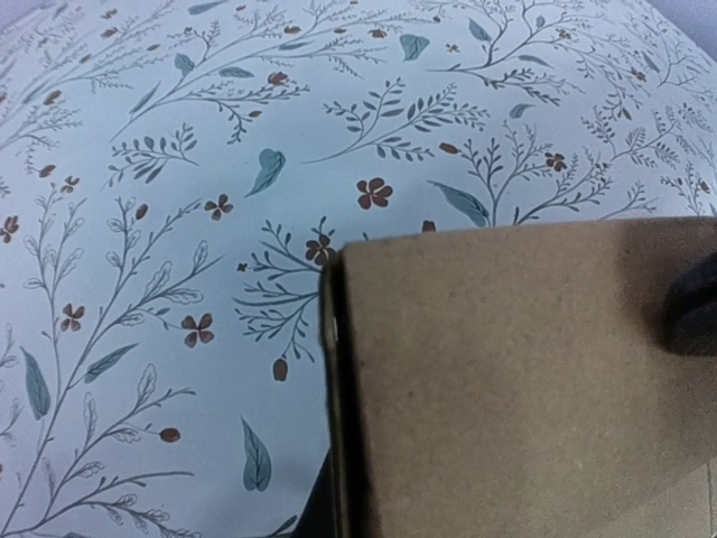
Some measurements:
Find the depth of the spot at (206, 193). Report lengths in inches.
~6.4in
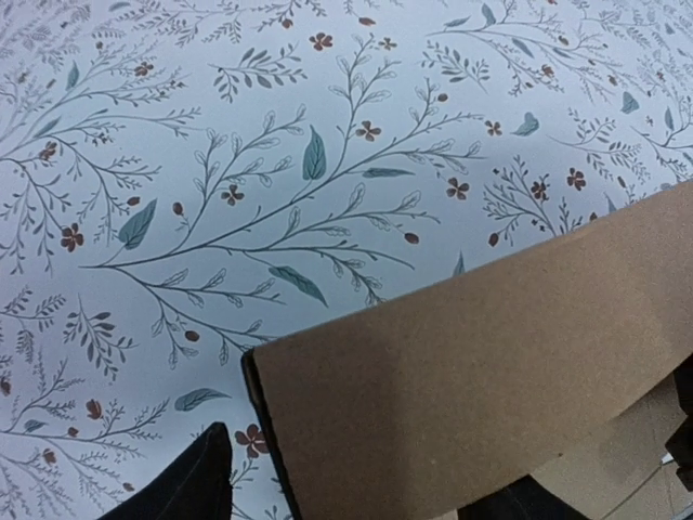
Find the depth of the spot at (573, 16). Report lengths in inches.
~10.0in
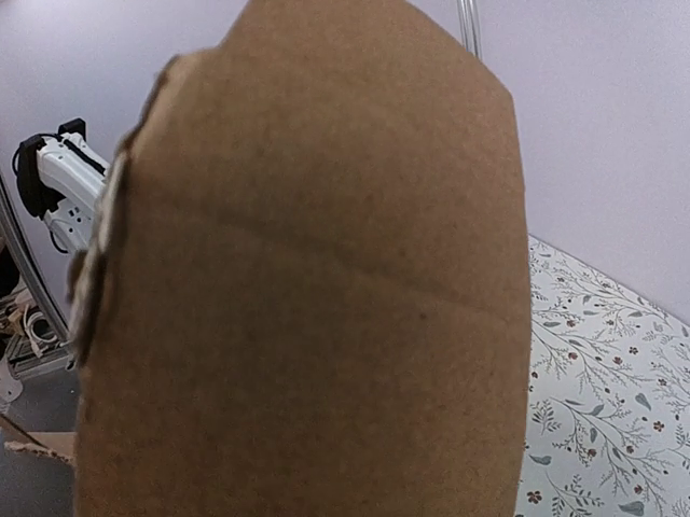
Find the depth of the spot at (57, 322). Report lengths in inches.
~23.5in
